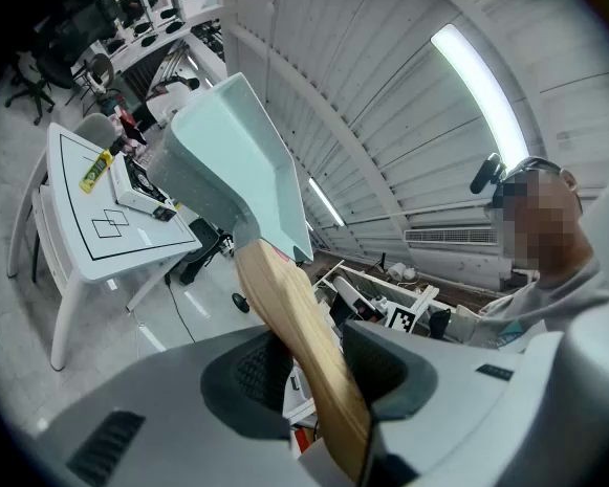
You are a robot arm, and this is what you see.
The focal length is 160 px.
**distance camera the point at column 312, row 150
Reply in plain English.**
About 3.05 m.

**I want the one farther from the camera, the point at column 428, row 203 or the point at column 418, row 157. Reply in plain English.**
The point at column 428, row 203, I'd say.

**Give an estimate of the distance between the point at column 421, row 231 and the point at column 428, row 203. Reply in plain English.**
That's roughly 0.38 m.

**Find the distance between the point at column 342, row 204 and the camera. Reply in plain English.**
It's about 3.61 m away.

